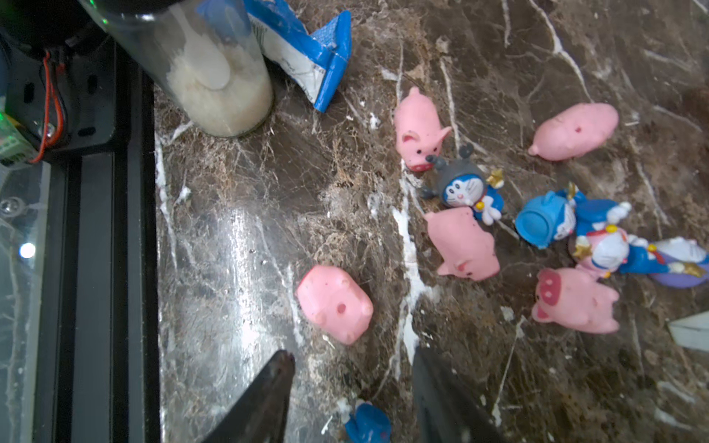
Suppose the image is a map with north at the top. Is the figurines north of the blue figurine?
Yes.
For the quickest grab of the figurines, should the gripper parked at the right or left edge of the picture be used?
Right.
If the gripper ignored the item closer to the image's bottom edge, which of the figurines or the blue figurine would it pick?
The figurines.
